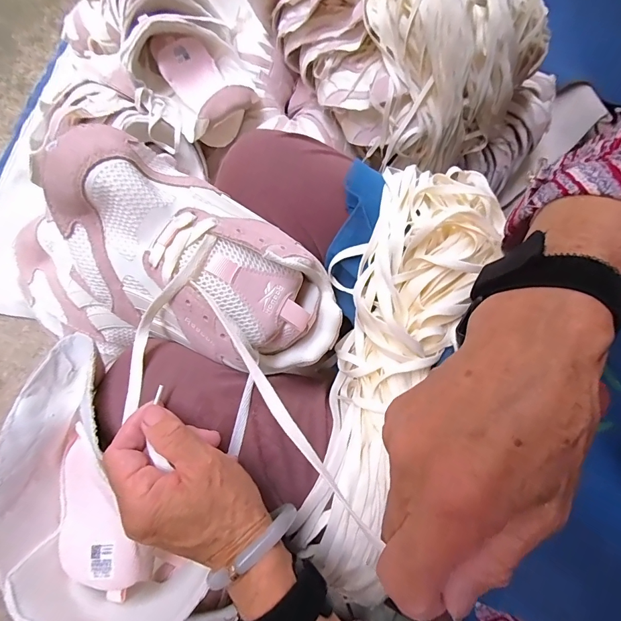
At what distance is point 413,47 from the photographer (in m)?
0.53

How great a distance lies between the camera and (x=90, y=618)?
0.28 meters

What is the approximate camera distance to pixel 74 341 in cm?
30.0

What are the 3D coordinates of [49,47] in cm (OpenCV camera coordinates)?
(-61.6, -62.1, 88.9)

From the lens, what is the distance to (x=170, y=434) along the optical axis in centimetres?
23.0

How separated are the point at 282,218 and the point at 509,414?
0.25 m

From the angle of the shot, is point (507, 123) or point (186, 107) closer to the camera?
point (186, 107)

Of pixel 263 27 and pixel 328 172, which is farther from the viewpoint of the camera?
pixel 263 27

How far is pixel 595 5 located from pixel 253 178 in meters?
1.38

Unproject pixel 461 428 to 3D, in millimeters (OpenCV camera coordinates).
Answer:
(56, 43, 139)

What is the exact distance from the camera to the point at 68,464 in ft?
1.03

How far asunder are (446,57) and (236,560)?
617 mm

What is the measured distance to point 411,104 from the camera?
572mm

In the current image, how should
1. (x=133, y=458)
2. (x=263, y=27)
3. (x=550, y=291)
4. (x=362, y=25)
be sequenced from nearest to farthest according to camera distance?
(x=550, y=291) < (x=133, y=458) < (x=362, y=25) < (x=263, y=27)

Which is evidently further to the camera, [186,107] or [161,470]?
[186,107]

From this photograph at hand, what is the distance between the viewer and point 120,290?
283mm

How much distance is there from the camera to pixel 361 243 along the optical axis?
13.11 inches

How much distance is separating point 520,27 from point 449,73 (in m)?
0.12

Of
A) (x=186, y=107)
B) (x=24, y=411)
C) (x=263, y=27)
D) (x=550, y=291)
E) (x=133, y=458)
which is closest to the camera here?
(x=550, y=291)

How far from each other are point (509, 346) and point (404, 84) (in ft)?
1.75

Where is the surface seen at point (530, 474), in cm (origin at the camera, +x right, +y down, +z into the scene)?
(7.6, 5.6, 13.0)

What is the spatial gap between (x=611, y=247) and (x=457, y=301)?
14.6cm

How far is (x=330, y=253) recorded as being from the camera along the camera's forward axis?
0.34 metres
